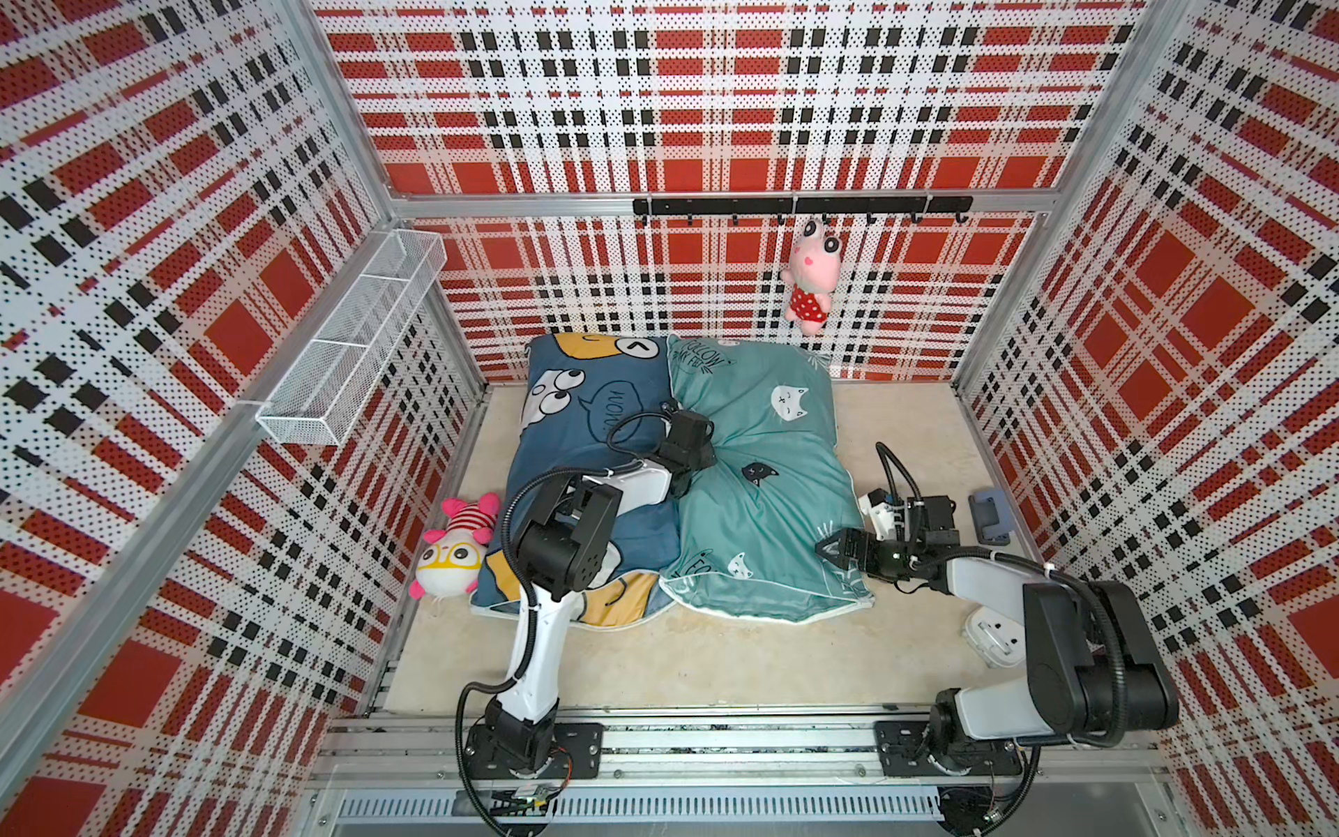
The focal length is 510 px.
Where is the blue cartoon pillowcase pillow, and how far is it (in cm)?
(590, 400), 99.7 cm
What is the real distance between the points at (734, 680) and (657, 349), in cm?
69.1
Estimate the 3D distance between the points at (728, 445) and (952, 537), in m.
0.450
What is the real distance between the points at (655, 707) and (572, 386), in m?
0.596
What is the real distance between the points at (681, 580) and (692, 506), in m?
0.130
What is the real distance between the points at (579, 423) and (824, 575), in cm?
52.0
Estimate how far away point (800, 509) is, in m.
0.910
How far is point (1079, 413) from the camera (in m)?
0.892
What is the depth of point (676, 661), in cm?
83.8
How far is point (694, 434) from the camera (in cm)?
85.2
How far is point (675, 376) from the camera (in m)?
1.127
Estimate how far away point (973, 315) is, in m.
1.131
